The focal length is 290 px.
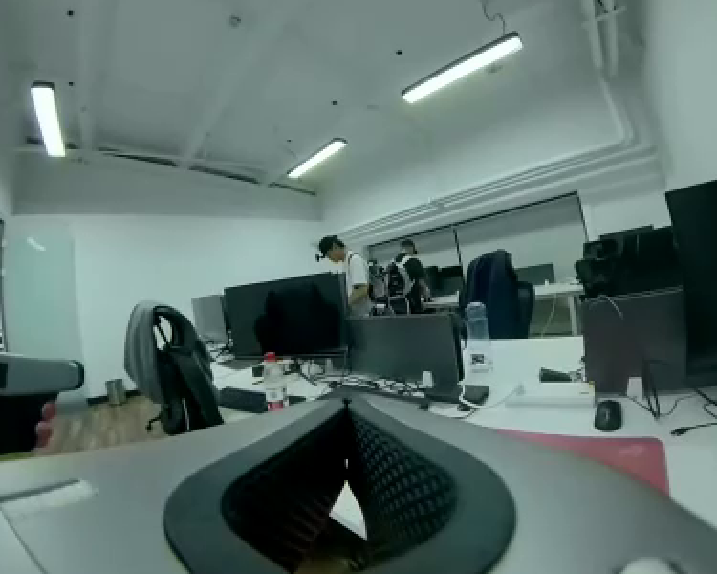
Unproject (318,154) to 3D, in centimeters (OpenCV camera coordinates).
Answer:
(-50.0, -166.1, 332.6)

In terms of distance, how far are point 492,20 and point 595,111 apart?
1.410m

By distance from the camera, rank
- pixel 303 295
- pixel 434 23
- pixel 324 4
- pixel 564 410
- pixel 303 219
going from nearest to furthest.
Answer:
pixel 564 410 < pixel 303 295 < pixel 324 4 < pixel 434 23 < pixel 303 219

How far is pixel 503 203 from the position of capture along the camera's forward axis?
3386mm

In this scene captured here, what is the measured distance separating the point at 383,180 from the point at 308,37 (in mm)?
2499

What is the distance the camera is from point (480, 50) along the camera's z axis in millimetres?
1774

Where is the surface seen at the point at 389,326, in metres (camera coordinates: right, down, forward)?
(0.114, 0.147, 1.064)

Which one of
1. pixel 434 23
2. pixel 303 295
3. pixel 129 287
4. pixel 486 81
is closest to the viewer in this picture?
pixel 303 295

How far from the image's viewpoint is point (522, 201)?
3.248 meters

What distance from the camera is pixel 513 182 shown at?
9.601ft

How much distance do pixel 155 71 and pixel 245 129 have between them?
1435 millimetres

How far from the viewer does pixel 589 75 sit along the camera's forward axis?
205.9 centimetres

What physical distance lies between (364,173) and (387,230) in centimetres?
109.0

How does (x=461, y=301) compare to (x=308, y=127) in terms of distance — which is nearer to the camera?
(x=461, y=301)

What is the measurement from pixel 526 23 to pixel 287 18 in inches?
85.88

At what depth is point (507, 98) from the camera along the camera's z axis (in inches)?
109.17

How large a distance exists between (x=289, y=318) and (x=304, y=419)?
3.890 ft

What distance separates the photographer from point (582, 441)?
1.548ft

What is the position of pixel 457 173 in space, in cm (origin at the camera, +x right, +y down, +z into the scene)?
(130.5, -145.9, 344.0)

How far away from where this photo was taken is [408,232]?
4444 millimetres

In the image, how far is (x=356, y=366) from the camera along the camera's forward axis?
3.964ft

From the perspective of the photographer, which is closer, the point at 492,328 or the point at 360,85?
the point at 492,328

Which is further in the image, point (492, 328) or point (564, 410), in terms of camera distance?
point (492, 328)
